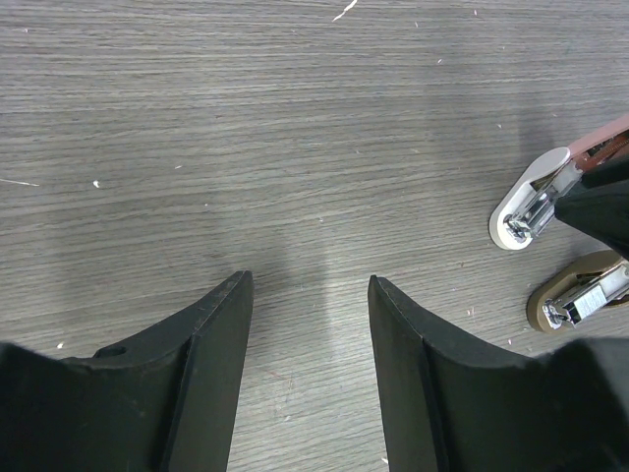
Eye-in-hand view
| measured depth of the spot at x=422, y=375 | 7.6 cm |
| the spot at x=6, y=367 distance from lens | 3.4 cm |
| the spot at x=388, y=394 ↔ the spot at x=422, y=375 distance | 3.6 cm |
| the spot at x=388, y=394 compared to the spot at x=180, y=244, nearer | the spot at x=388, y=394 |
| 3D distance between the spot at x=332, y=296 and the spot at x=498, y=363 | 14.0 cm |
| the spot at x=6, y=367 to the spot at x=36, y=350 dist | 16.5 cm |
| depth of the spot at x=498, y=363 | 6.4 cm |
